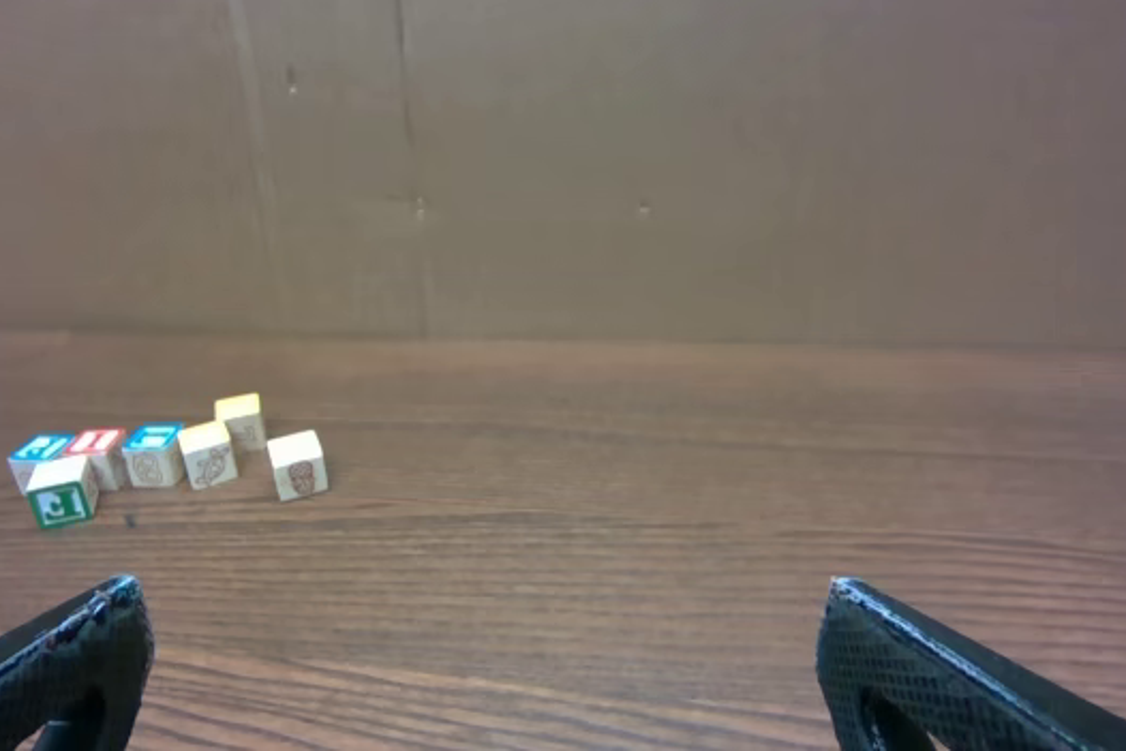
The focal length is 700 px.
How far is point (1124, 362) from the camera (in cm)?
53.6
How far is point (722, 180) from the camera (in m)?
0.556
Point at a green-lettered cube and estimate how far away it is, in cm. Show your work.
Position in the image: (65, 493)
Edge pixels: (55, 462), (69, 522)
Apparent size = √((69 − 55)² + (522 − 462)²) = 62 px
Real size ≈ 3.8 cm
Distance from the camera = focal length × real size / apparent size = 700 × 3.8 / 62 = 42.9 cm
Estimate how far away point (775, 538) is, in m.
0.379
